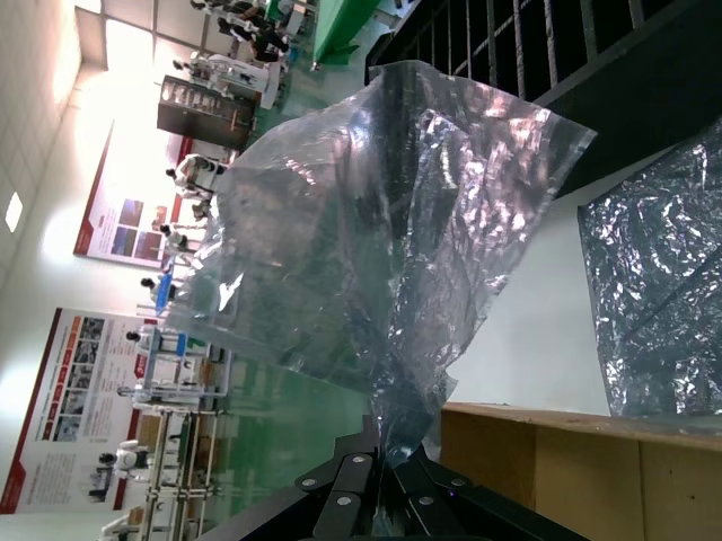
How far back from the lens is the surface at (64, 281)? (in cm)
596.0 centimeters
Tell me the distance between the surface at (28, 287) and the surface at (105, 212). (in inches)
54.6 inches
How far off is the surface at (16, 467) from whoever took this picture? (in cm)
534.5 centimeters
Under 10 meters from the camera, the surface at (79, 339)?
yes
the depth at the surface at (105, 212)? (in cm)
629.6 centimeters
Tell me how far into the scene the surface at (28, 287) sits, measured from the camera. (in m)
5.789 meters
